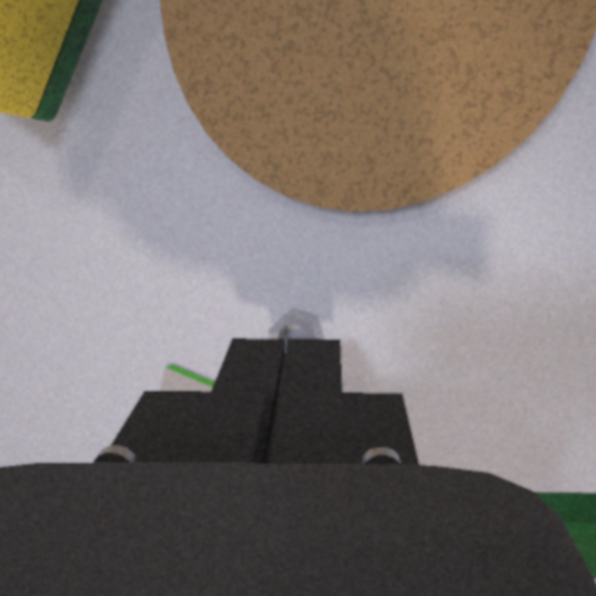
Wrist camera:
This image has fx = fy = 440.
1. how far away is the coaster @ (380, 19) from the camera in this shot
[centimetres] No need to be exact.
10 centimetres
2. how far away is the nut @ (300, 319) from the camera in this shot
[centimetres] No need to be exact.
12 centimetres
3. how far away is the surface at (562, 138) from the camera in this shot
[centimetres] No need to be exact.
10 centimetres
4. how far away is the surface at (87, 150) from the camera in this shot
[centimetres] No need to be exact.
13 centimetres
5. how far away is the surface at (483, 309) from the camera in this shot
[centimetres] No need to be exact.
11 centimetres
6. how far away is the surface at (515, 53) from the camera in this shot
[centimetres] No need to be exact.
9 centimetres
